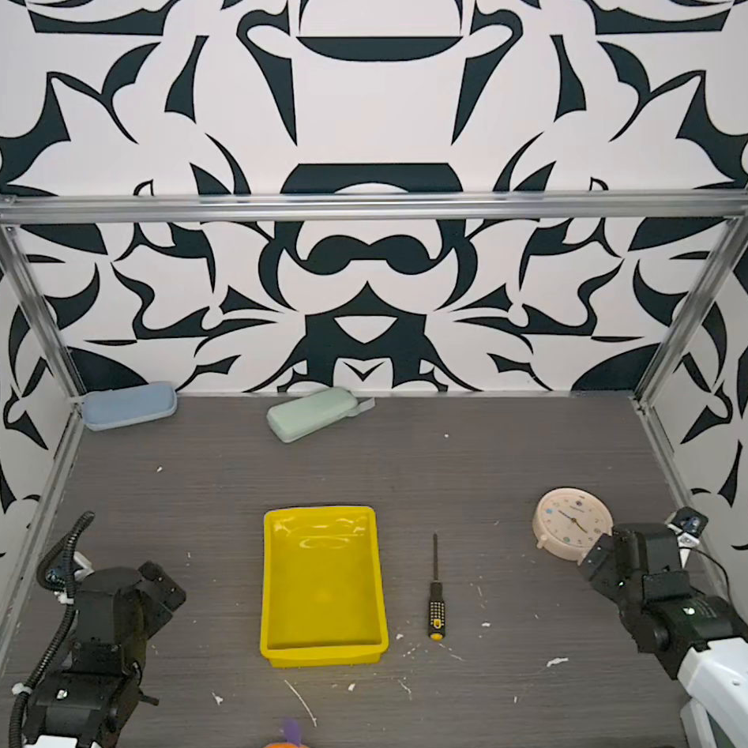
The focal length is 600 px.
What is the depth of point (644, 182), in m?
0.95
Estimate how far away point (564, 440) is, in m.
1.19
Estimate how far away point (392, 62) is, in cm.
81.7
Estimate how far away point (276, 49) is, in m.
0.80
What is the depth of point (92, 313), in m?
1.13
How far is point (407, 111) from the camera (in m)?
0.86
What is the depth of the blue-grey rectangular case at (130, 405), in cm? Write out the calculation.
Physical span ≈ 18.1 cm
Endpoints: (83, 413), (177, 397)
Span in the image = √((177 - 83)² + (413 - 397)²) = 95 px
Distance = focal length · physical span / span in the image = 600 · 18.1 / 95 = 114.3 cm
